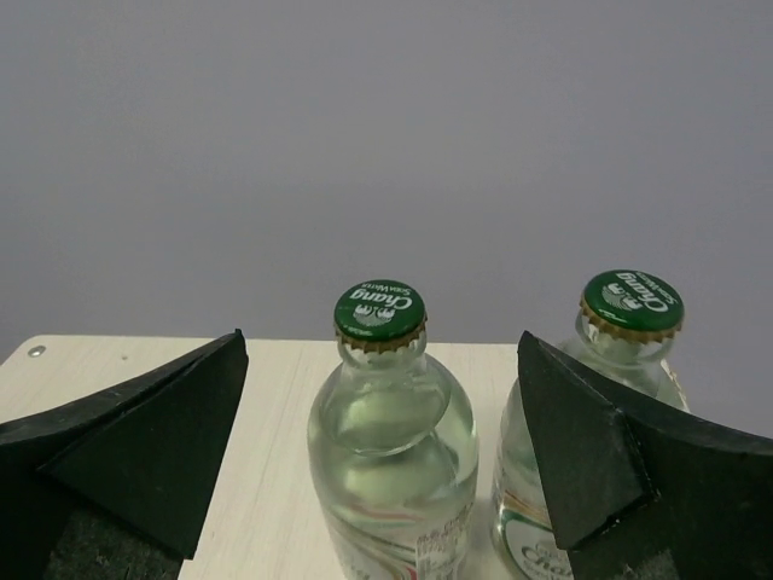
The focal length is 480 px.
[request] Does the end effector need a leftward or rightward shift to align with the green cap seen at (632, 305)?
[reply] Right.
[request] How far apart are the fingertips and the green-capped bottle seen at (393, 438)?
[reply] About 0.028m.
